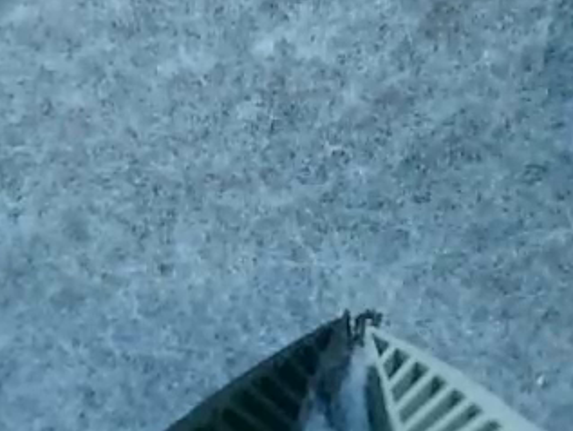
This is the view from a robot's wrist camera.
depth from camera for pixel [550, 386] Answer: 12.8 centimetres
Checking: how far is pixel [147, 306] from pixel [550, 386]? Answer: 6.7 centimetres
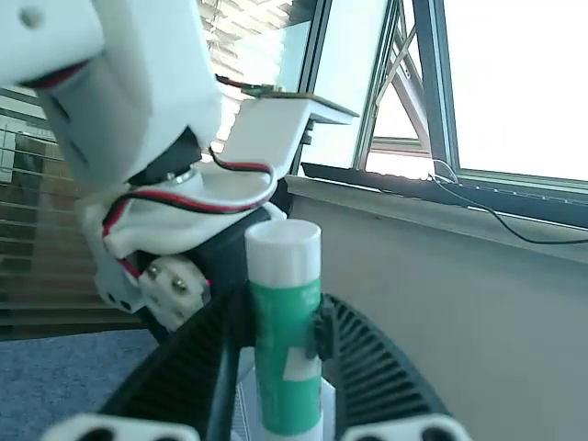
depth from camera for pixel [422, 79] Answer: 97.8 centimetres
Checking: how far is pixel [82, 332] from pixel [565, 403]? Answer: 63.5 centimetres
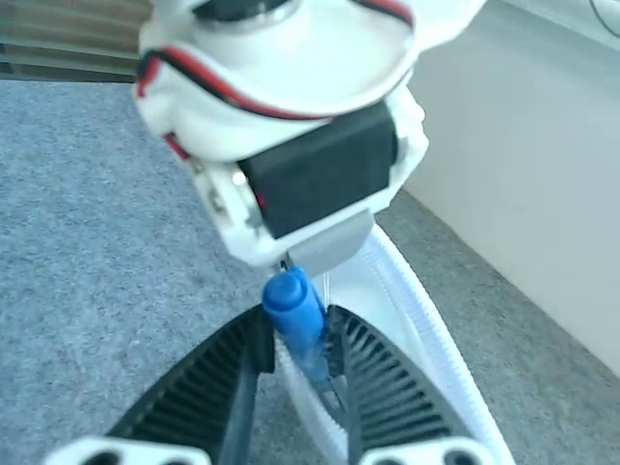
depth from camera for the blue pen @ [290, 302] Answer: 11.2 centimetres
Checking: how far is the blue pen @ [290, 302] from pixel [78, 51]? Answer: 61.7 centimetres
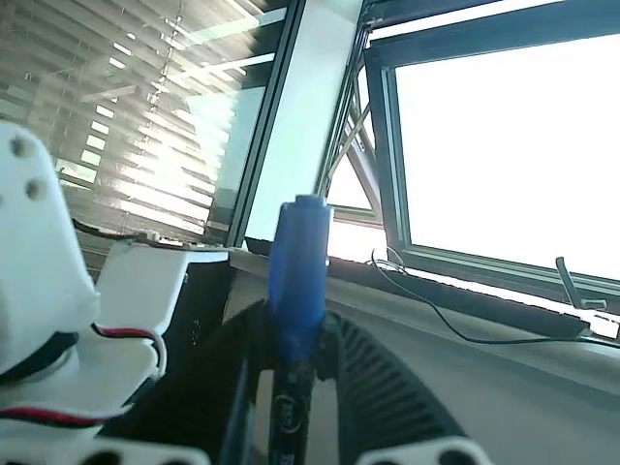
depth from camera for the pen @ [295, 281] Answer: 11.6 centimetres
Checking: how far is pixel [172, 283] from the pen @ [295, 281]? Answer: 7.1 centimetres
